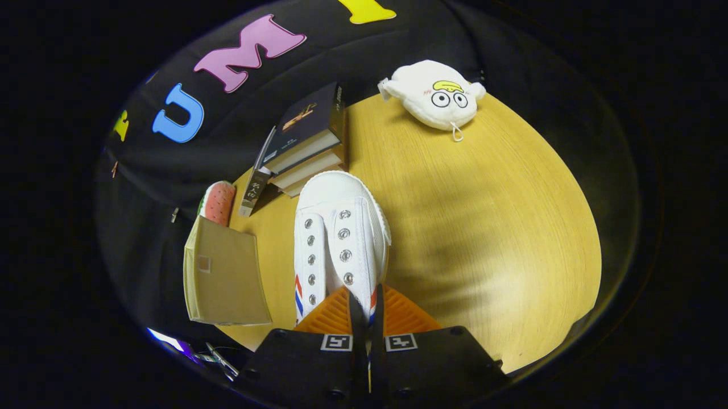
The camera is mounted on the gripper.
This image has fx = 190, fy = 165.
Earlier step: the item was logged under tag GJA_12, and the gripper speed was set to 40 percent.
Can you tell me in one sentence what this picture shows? A wide-angle view from a gripper with orange fingers at a white sneaker on a wooden table, with books, a white plush character and a few other items around it, and colourful letters on a dark cloth behind.
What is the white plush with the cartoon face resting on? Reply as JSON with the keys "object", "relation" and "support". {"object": "white plush with a cartoon face", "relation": "on", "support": "wooden table"}
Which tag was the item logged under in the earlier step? The item was logged under tag GJA_12.
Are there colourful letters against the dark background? Yes, there are.
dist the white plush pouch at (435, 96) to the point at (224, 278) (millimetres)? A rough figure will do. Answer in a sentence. That's roughly 556 millimeters.
